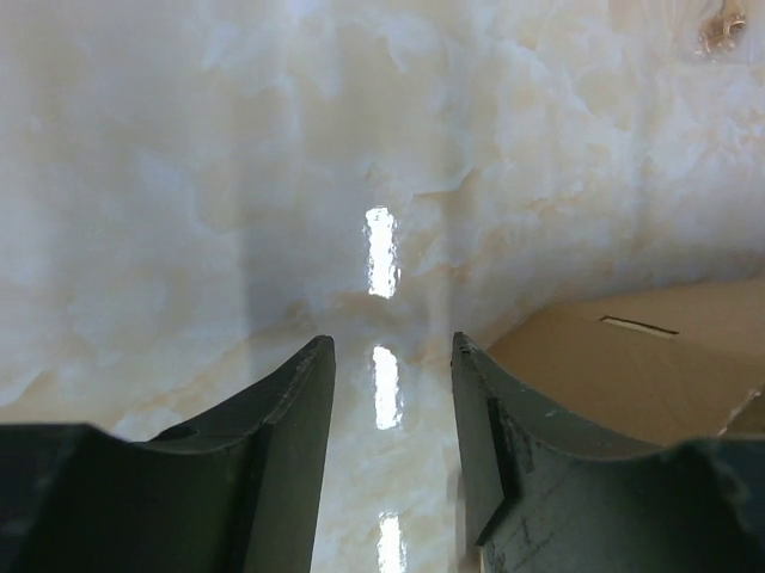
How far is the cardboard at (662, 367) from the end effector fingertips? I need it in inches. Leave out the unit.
3.1
